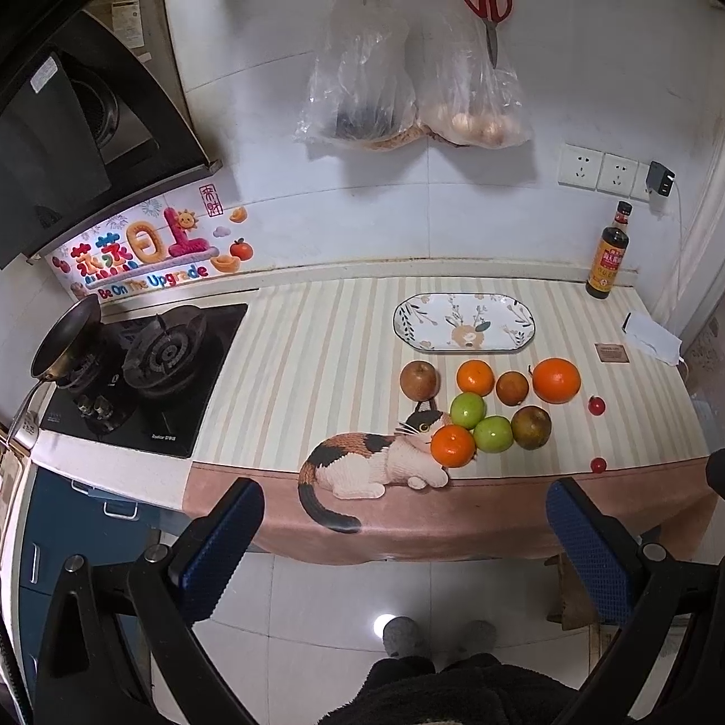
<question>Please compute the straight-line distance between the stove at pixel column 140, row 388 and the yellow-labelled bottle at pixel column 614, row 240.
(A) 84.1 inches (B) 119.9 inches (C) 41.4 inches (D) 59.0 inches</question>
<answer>(C)</answer>
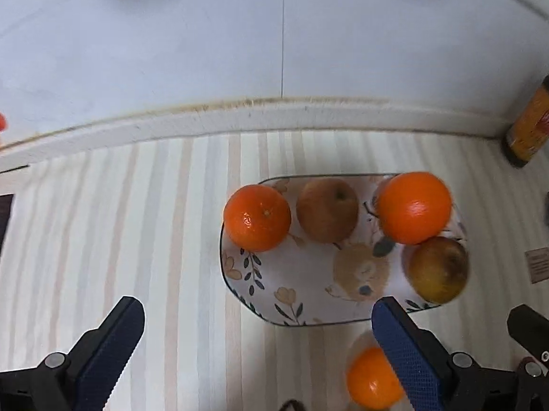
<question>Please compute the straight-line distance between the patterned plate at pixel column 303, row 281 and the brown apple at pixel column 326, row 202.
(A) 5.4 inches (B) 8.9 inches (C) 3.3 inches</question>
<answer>(C)</answer>
